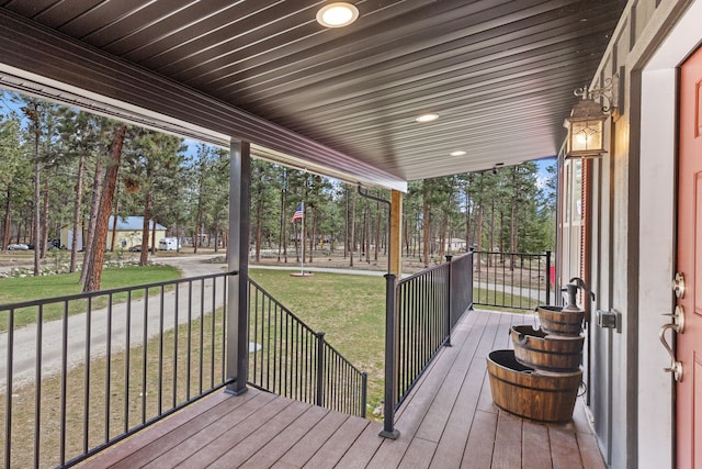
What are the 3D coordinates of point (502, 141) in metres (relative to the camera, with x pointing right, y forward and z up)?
(1.87, 4.38, 1.15)

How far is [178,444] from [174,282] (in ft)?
3.20

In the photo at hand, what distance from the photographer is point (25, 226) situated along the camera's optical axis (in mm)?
23422

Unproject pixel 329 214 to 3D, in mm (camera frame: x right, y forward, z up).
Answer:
(-1409, 23438, 1301)

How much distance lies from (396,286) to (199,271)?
576 inches

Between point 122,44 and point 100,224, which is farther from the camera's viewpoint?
point 100,224

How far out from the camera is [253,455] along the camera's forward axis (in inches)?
80.3

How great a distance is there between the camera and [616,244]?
5.62ft

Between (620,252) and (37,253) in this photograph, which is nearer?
(620,252)

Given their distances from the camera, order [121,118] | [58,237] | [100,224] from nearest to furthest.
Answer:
1. [121,118]
2. [100,224]
3. [58,237]

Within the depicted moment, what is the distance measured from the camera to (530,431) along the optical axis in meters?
2.25

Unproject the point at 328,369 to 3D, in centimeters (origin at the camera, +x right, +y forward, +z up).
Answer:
(-30, 480, -182)

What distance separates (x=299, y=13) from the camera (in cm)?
164

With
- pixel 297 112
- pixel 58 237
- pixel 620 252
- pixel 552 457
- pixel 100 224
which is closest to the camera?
pixel 620 252

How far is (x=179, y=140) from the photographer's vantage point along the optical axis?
9.28 m

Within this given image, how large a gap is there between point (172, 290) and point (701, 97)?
13806 mm

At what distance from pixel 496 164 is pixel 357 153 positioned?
2.65m

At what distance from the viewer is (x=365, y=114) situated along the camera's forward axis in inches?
125

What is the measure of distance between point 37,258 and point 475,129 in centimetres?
1432

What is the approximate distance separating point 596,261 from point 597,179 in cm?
51

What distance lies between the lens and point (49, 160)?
326 inches

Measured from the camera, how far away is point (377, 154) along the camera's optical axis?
16.0ft

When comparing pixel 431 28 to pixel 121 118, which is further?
pixel 121 118
